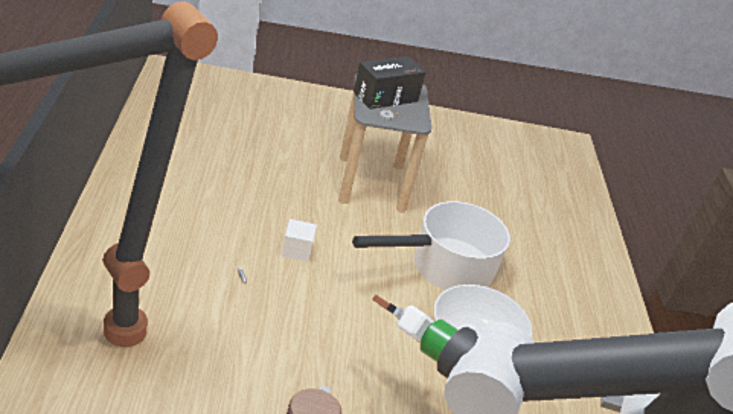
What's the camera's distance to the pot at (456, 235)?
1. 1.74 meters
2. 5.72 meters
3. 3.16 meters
1.
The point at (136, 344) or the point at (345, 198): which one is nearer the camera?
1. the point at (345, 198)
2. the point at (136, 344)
2.
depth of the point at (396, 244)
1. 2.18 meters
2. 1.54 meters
2.
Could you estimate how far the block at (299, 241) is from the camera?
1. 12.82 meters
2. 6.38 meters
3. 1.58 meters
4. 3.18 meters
3.
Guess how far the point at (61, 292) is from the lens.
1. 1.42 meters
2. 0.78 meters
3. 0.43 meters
1.
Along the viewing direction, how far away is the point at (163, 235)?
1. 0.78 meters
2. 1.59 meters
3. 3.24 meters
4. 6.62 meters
2.
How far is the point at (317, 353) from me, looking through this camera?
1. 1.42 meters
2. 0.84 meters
1.
